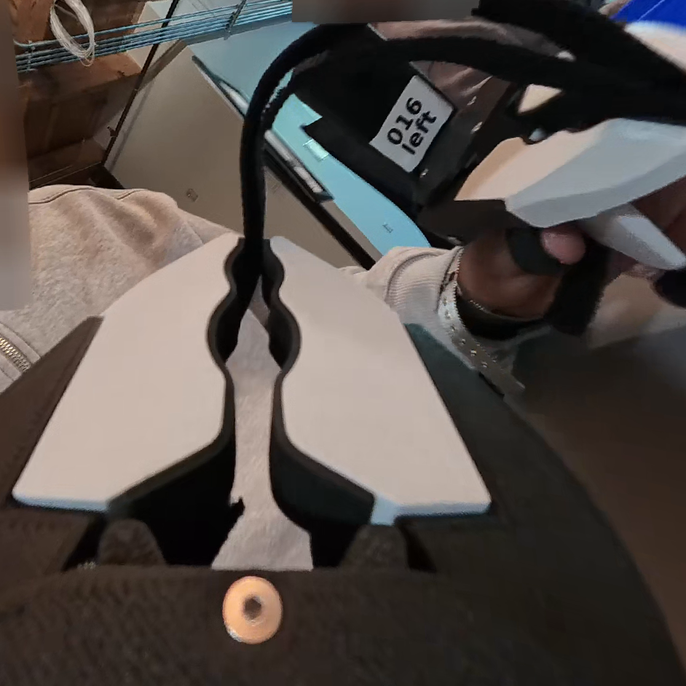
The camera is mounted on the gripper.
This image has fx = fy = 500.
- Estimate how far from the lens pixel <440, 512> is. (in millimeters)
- Approximately 72 mm
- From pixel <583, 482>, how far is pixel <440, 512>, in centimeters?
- Approximately 18 cm
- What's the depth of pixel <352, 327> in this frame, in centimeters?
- Approximately 10 cm
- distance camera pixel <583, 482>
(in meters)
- Approximately 0.23 m
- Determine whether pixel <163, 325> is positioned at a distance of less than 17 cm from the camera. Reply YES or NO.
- YES
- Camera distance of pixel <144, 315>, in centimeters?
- Approximately 9 cm
